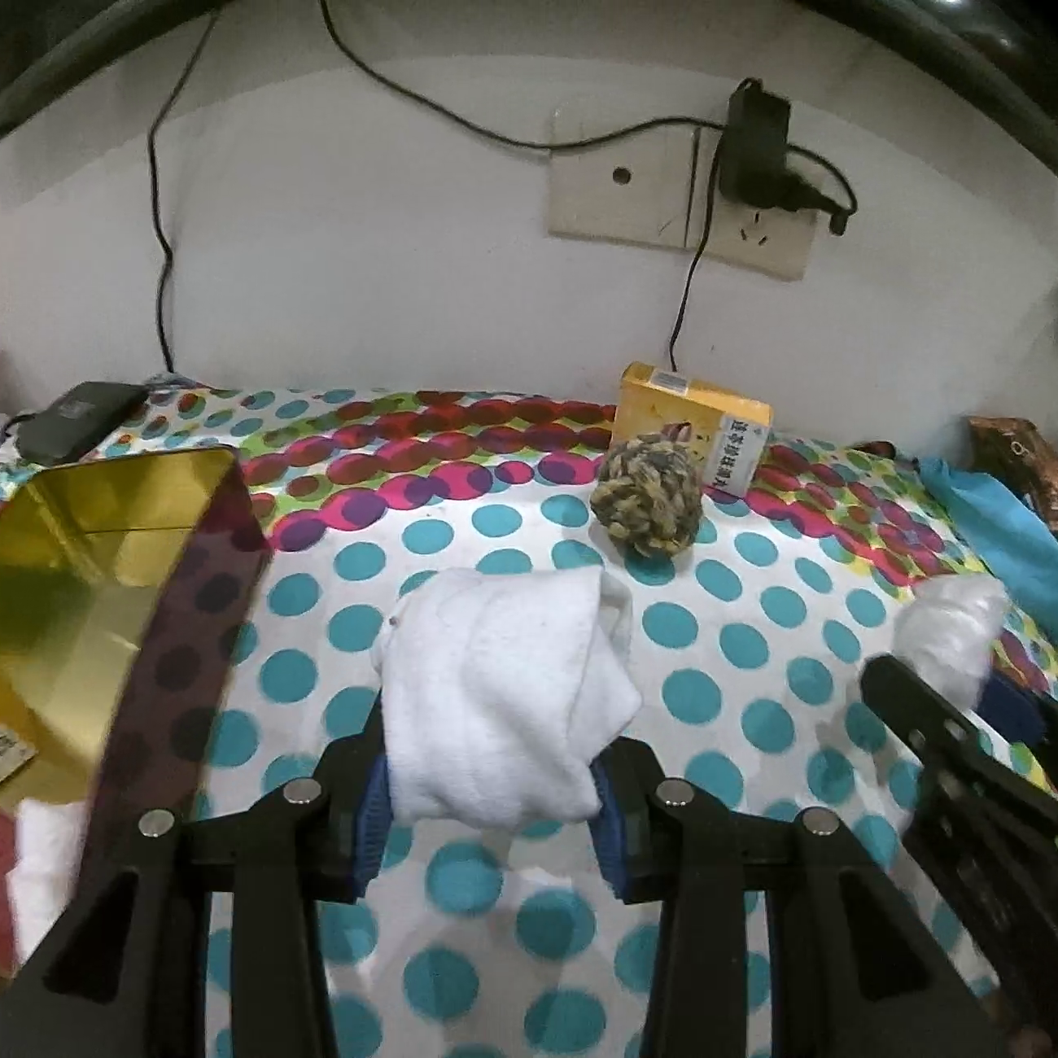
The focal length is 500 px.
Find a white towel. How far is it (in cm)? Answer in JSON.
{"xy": [506, 684], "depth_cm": 8.7}
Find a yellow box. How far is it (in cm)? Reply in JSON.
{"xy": [723, 427], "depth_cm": 24.0}
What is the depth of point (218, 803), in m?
0.143
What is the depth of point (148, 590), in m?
0.204
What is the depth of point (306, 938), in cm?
4.5
